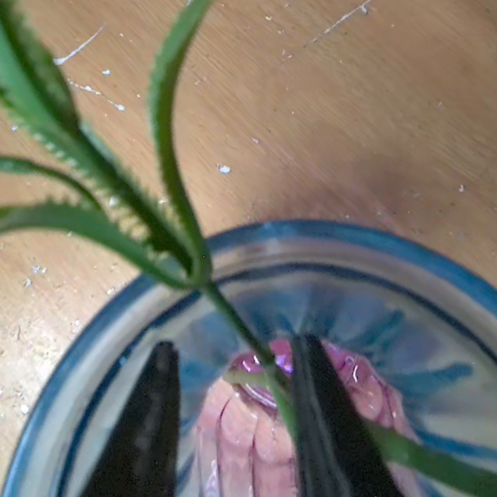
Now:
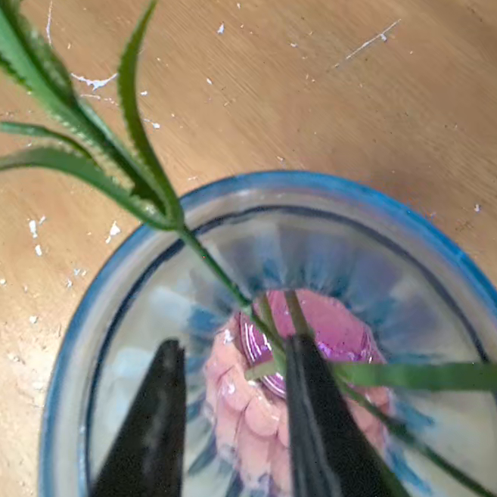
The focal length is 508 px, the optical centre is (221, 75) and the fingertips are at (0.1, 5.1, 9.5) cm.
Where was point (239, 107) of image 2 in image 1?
[211, 86]
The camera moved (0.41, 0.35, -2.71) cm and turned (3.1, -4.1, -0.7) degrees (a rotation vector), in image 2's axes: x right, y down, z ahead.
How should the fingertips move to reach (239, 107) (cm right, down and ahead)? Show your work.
In image 1: (211, 86)
Lens distortion: small
With the camera's turn undone = (211, 86) rotated by (-3.1, 4.1, 0.7) degrees = (247, 114)
Parallax in x = 247 - 239 = 8 px, too small to triangulate
Depth by eye: about 34.9 cm
Right of the camera: about 1.2 cm
Down from the camera: about 2.0 cm
Offset = (right, down, depth) - fingertips = (1.2, 2.0, 34.9) - (0.1, 5.1, 9.5) = (1.1, -3.1, 25.4) cm
Between the fingers? no
